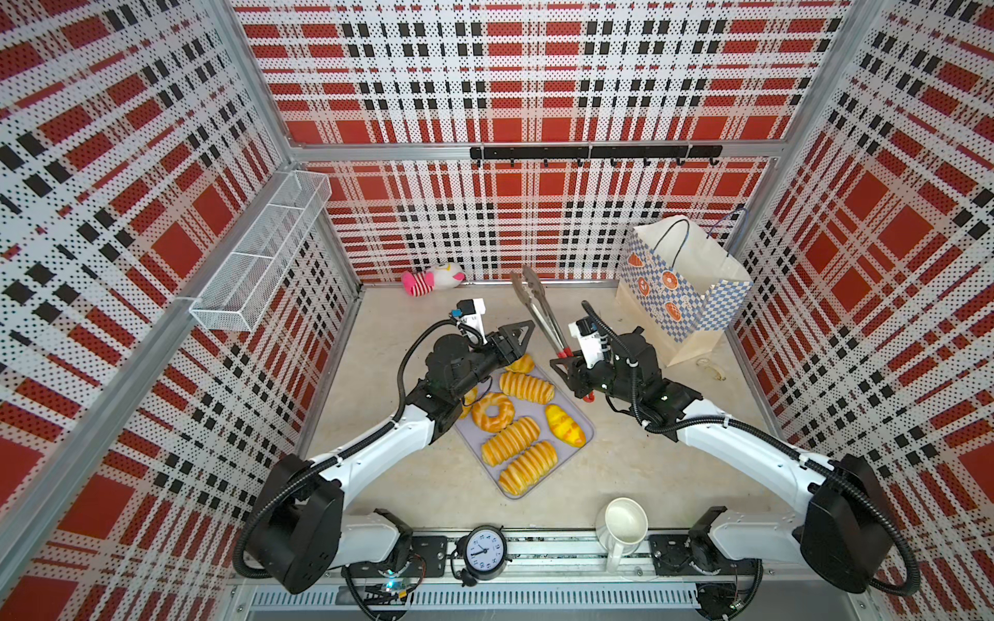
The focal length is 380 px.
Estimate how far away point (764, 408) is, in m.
1.010
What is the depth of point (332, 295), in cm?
115.3
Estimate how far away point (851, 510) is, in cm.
40.8
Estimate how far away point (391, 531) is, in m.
0.627
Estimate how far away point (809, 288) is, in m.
0.870
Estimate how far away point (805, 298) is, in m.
0.884
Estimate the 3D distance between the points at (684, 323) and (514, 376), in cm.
43.5
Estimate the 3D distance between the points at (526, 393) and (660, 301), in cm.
41.1
